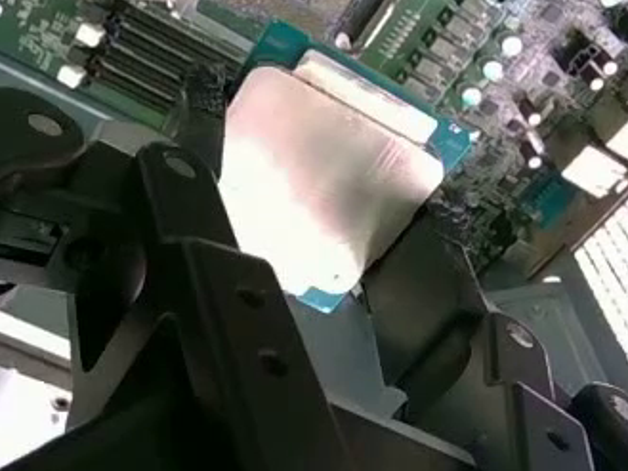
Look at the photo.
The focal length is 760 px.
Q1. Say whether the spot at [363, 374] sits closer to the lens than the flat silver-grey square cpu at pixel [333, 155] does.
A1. No.

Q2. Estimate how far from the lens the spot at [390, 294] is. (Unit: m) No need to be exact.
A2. 0.15 metres.

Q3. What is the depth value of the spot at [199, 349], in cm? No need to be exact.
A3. 8 centimetres.

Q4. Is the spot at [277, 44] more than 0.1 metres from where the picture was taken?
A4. Yes.

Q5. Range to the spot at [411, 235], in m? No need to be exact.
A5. 0.15 metres.

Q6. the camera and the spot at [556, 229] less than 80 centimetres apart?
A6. Yes.

